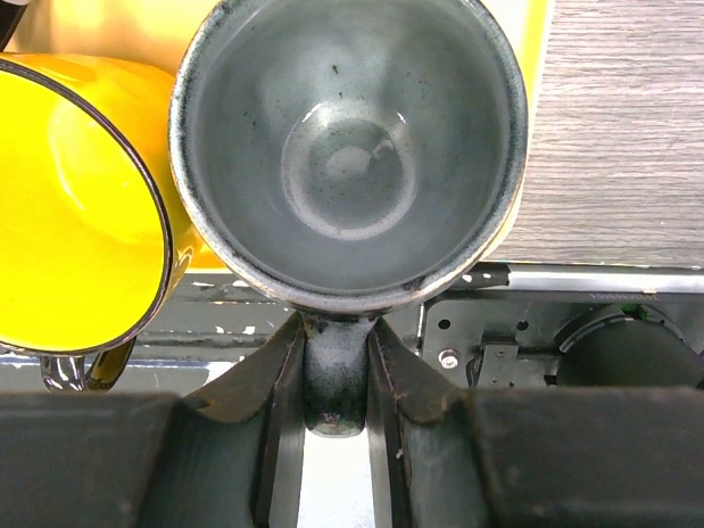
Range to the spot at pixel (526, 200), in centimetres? About 21.0 cm
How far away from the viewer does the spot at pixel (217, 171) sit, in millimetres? About 104 mm
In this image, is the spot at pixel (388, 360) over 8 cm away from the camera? Yes
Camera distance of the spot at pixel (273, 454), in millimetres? About 66 mm
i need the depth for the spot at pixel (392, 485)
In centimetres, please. About 6.1 cm
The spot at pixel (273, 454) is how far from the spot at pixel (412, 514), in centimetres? About 2.2 cm
